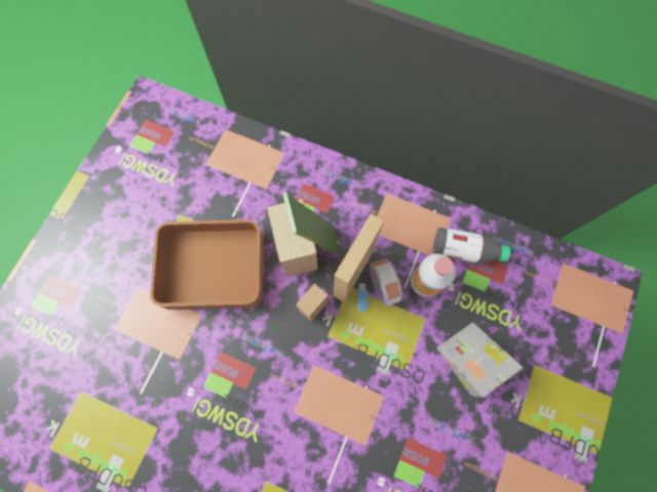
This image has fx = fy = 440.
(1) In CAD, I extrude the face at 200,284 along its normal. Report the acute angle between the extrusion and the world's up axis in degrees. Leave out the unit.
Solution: 0
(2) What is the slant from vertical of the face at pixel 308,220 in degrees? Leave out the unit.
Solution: 20
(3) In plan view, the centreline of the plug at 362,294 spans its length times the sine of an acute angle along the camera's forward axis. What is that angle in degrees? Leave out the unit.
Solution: 90
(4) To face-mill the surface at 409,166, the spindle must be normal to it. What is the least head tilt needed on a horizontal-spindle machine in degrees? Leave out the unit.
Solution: 0
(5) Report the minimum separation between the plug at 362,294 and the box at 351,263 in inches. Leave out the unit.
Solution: 0.3
